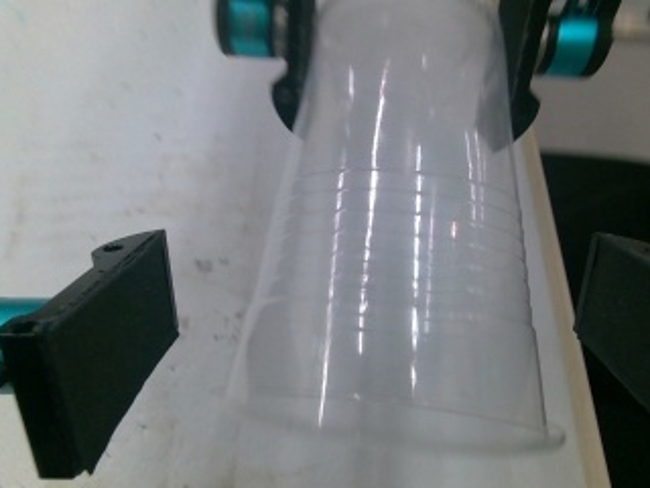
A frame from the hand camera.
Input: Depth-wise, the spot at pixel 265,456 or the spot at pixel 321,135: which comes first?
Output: The spot at pixel 321,135
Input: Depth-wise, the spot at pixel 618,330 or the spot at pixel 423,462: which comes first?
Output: The spot at pixel 618,330
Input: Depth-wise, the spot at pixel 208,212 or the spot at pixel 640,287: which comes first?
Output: The spot at pixel 640,287
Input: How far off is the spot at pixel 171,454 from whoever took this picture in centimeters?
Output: Approximately 18.4 cm
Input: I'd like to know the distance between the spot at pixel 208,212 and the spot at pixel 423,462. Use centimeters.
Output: Approximately 16.0 cm
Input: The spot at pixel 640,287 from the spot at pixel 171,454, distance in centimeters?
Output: Approximately 17.9 cm
